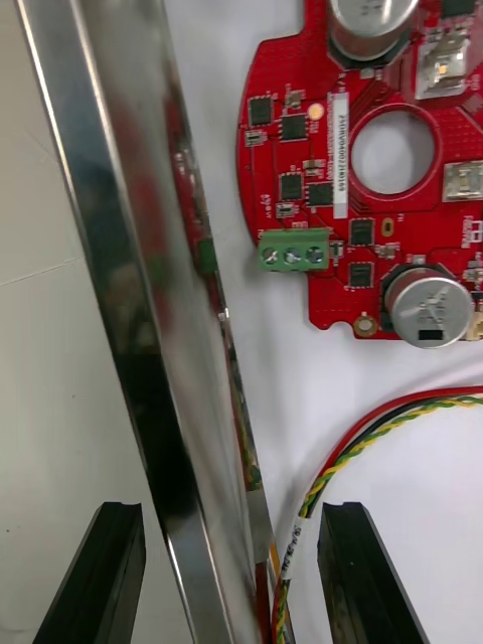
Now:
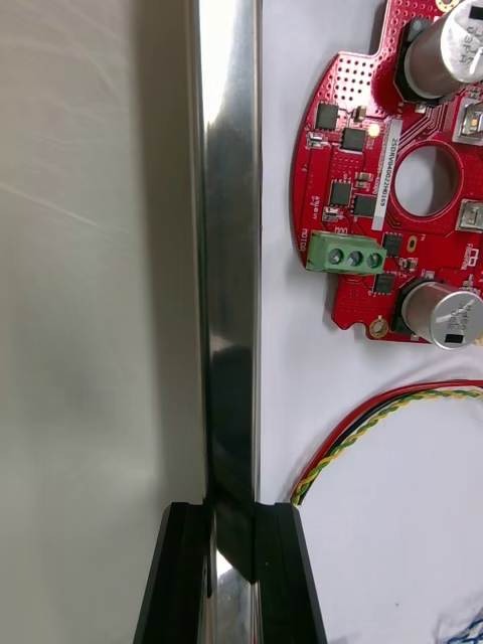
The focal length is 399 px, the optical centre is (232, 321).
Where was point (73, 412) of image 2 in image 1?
out of view
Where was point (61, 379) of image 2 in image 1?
out of view
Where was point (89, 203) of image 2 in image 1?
out of view
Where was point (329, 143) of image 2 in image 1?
moved
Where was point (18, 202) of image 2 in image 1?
out of view
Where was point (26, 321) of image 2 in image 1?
out of view
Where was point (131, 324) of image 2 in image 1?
out of view
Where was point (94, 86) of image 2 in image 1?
out of view
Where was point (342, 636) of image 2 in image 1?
out of view
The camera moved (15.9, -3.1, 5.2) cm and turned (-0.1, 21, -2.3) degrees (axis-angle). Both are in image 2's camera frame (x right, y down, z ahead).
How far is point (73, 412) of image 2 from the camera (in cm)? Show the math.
Same point in image 1: out of view, so can't triangulate
Depth ~ 10.1 cm
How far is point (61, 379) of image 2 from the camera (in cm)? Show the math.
Same point in image 1: out of view, so can't triangulate
Depth ~ 9.8 cm
